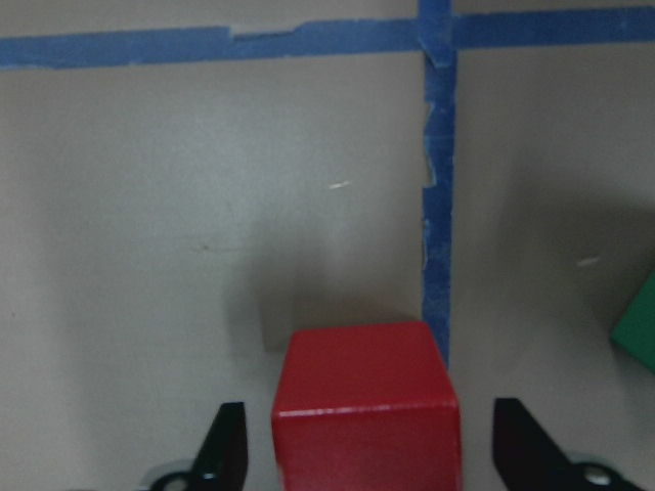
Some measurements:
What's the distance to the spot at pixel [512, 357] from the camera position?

17.1 cm

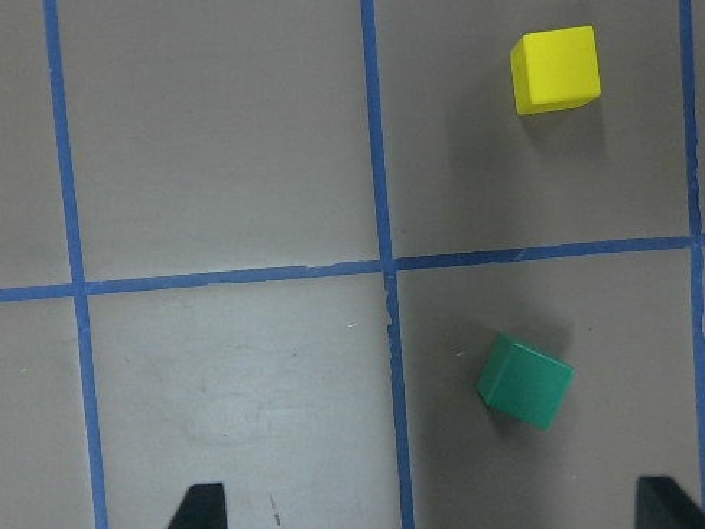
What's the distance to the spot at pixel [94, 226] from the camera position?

52.0 cm

